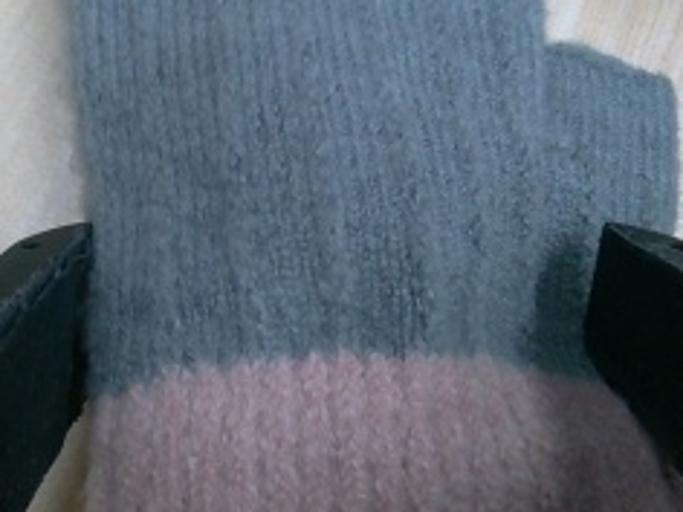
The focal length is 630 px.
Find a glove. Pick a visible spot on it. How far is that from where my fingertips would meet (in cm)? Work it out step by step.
Where the fingertips would meet: at (343, 261), depth ~ 11.4 cm
Glove: at (314, 163), depth ~ 9.3 cm
Ahead = object depth - fingertip depth = 9.3 - 11.4 = -2.1 cm
Right of the fingertips ~ -0.6 cm
Down from the fingertips ~ -1.6 cm
Distance = sqrt(ahead**2 + right**2 + down**2) = sqrt((-2.1)**2 + (-0.6)**2 + (-1.6)**2) = 2.7 cm
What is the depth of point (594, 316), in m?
0.093
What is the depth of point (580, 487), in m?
0.084
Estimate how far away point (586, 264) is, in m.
0.099
